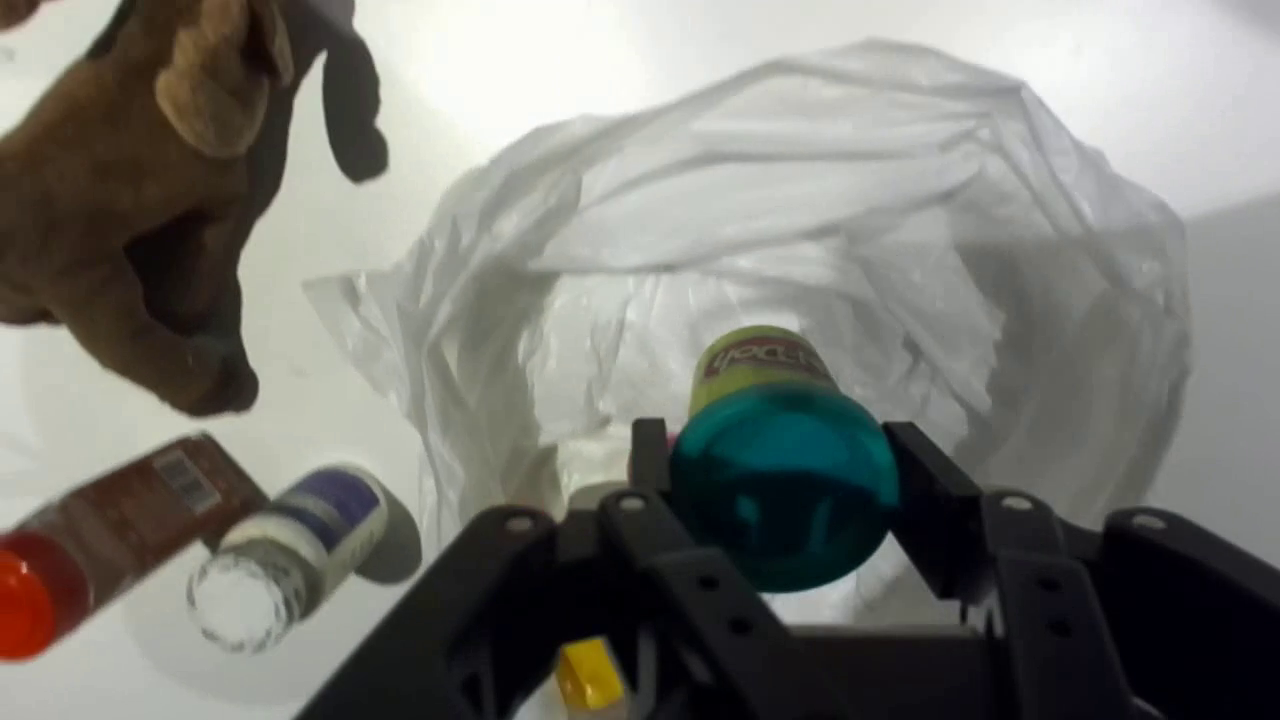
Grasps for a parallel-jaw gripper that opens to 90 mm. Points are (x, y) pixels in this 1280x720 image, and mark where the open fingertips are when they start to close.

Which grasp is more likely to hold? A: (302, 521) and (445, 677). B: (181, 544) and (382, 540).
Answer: B

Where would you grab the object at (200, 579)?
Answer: [[224, 503], [345, 618]]

